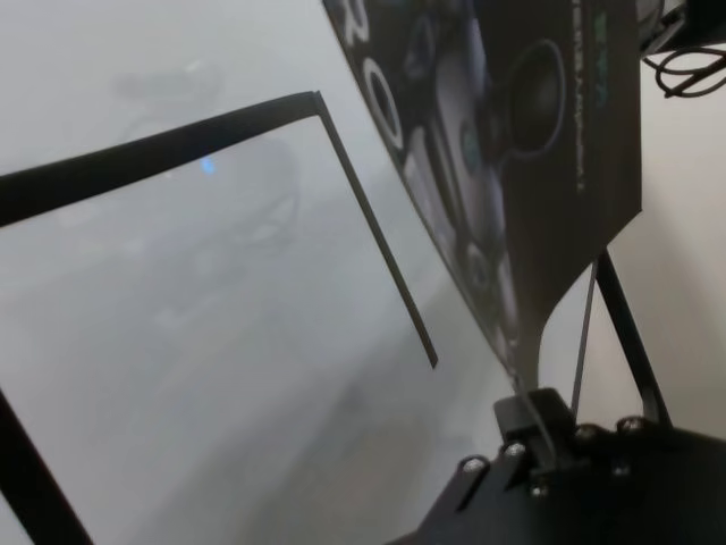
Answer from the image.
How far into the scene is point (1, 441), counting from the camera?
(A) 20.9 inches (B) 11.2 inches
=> (B)
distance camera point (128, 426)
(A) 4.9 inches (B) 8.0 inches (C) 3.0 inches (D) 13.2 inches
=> (D)
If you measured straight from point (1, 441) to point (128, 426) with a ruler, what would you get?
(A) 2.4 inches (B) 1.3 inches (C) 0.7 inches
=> (A)
